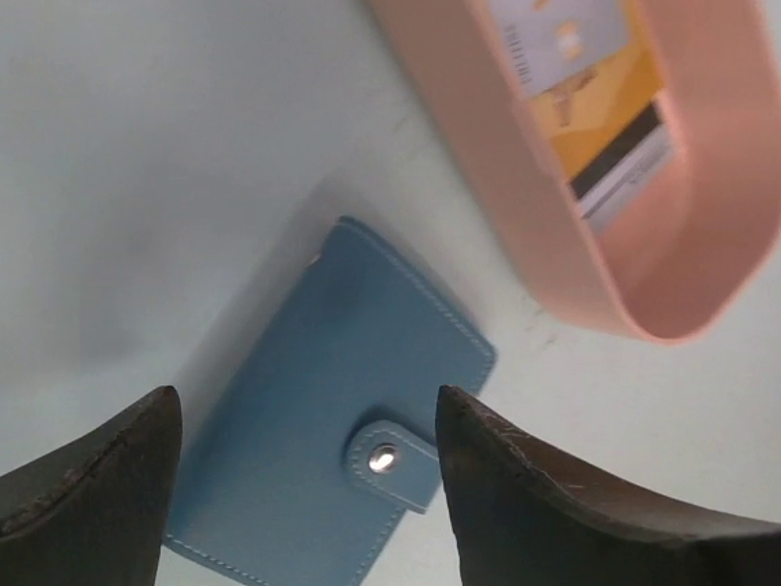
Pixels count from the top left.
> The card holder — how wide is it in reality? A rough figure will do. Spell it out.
Eleven centimetres
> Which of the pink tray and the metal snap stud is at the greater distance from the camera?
The pink tray
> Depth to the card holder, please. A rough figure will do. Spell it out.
Seventeen centimetres
